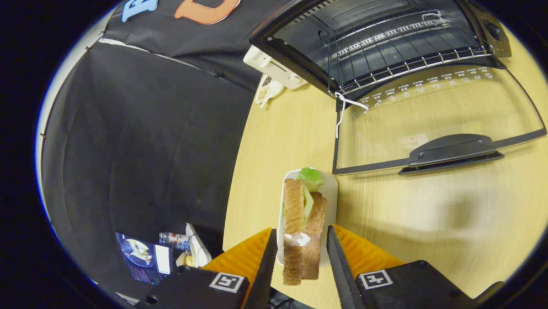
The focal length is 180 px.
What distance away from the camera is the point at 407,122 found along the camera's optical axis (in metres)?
0.165

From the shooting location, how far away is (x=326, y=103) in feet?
0.990

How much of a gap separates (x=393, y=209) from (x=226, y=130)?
0.849 metres

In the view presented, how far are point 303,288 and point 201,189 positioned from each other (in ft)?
2.406

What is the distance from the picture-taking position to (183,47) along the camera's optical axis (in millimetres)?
662

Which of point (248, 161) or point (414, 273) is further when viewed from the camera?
point (248, 161)

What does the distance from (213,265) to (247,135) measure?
517 mm

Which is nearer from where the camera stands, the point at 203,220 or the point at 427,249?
the point at 427,249

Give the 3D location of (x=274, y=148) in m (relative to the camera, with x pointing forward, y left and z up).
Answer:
(0.398, 0.000, 0.014)

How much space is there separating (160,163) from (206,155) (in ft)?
0.771

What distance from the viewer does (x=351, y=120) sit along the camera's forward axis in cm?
24.2

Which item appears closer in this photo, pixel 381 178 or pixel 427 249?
pixel 427 249

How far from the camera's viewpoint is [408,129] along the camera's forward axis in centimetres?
16.1

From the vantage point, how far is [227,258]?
0.301 feet

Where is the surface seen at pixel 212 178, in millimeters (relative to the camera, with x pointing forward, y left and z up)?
(841, 301, -130)

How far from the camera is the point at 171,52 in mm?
686

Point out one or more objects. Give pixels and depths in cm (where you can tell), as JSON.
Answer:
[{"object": "wooden table", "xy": [439, 217], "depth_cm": 10.0}, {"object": "white cord", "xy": [354, 103]}, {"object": "white power strip", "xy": [274, 67], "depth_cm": 31.4}, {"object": "wire rack", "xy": [411, 52]}, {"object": "toaster oven", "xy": [384, 30]}, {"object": "sandwich", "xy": [302, 228]}]

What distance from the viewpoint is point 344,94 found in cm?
23.8
